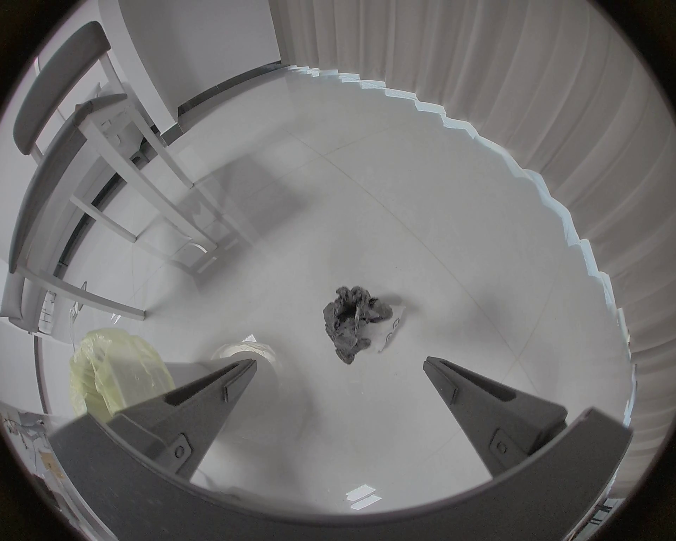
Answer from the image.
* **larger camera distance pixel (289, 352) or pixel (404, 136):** pixel (404, 136)
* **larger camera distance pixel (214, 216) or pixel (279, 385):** pixel (214, 216)
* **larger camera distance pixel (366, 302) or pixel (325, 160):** pixel (325, 160)
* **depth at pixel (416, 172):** 49.8 centimetres
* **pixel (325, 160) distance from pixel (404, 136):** 33.7 centimetres
